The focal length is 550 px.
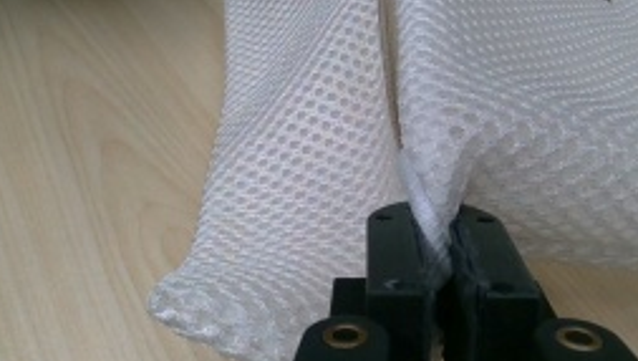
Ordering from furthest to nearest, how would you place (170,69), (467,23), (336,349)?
(170,69) → (467,23) → (336,349)

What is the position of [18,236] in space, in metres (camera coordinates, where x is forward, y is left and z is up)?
(0.194, 0.100, -0.019)

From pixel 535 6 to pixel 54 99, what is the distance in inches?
7.35

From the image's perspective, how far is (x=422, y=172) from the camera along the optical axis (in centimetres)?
9.5

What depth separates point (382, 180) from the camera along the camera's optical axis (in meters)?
0.12

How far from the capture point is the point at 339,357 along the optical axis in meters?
0.06

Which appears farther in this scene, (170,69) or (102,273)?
(170,69)

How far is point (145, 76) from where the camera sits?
0.763ft

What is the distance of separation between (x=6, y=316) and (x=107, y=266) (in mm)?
32

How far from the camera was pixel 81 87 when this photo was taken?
0.23 meters

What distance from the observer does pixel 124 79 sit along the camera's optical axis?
234 mm

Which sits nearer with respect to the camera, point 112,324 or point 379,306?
point 379,306

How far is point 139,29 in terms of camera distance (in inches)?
9.93

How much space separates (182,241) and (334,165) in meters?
0.07

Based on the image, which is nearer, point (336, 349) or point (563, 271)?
point (336, 349)

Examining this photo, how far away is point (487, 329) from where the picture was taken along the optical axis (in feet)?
0.21

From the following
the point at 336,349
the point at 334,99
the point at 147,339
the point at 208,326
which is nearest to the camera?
the point at 336,349

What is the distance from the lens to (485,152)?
9.5 centimetres

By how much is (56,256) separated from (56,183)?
0.104ft

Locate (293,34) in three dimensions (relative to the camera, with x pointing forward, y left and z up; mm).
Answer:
(178, 7, 46)

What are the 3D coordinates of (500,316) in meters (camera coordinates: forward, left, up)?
(0.064, -0.022, -0.016)

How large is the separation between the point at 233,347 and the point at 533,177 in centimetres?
6.1
